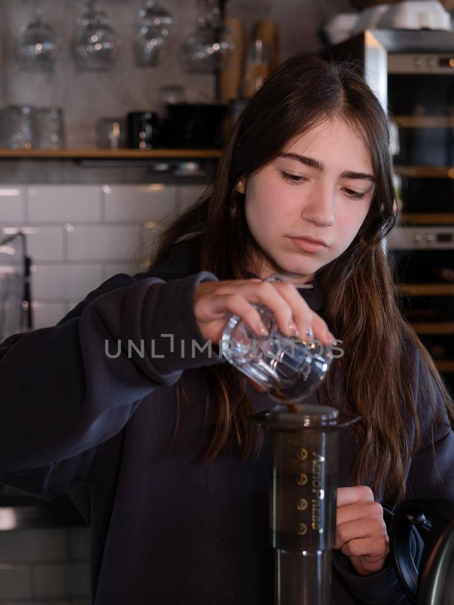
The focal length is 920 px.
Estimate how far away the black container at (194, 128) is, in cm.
261.9
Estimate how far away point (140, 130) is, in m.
2.61
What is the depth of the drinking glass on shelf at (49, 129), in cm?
256.6
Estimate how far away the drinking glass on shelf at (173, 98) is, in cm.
265.2
